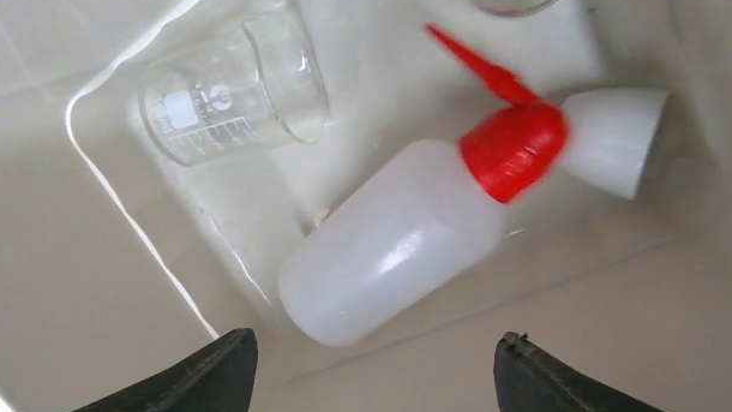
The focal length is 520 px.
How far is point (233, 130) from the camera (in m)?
0.263
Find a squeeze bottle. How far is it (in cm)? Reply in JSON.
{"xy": [411, 232], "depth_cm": 22.2}
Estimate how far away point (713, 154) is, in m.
0.203
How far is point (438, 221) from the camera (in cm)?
22.0
